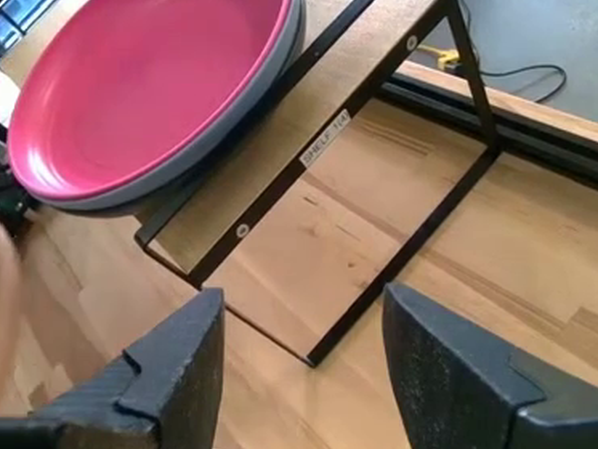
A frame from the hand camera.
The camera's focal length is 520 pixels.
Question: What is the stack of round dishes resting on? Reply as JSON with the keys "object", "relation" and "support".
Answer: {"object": "stack of round dishes", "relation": "on", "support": "shelf"}

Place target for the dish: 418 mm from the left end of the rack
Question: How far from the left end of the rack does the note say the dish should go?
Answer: The note says the dish should go 418 mm from the left end of the rack.

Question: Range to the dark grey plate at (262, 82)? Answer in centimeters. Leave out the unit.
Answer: 23.7

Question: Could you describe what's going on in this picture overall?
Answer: A gripper with two dark fingers is pointed at a small wooden shelf with a black metal frame, standing on a wooden surface. A stack of round dishes with a pink one on top sits on the shelf. A dark cable and something yellow can be seen in the background.

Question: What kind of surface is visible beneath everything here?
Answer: A light wooden surface

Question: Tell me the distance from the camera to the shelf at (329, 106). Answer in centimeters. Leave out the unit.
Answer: 26.2

